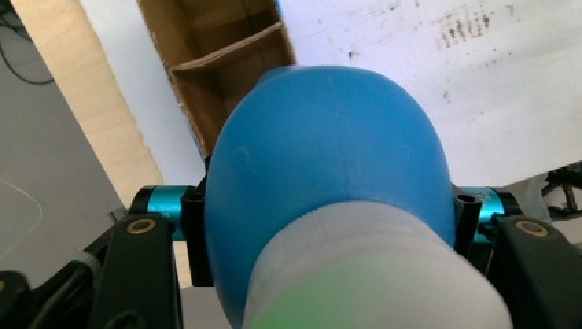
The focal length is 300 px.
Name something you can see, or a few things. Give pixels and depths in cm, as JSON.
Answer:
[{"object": "white cap", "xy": [371, 273], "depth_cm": 5.4}]

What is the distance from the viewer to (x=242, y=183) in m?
0.083

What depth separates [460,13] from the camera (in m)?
0.383

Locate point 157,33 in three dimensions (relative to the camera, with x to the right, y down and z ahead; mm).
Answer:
(-106, -104, 234)

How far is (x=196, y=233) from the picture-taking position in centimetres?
9.8

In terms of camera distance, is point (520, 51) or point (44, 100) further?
point (44, 100)

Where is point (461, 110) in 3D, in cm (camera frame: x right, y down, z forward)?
(23.9, -7.6, 41.5)

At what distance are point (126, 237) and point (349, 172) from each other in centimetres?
6.0

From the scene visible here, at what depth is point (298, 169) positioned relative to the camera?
78 mm

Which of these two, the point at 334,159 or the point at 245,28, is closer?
the point at 334,159

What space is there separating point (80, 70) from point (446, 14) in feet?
1.615

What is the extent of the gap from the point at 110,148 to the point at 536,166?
2.050 feet

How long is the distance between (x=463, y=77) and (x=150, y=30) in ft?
1.267

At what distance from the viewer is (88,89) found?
16.00 inches

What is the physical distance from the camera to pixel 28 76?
1130mm

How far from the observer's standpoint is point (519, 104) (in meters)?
0.416

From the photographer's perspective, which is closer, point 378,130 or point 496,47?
point 378,130

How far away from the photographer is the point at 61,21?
38.5cm
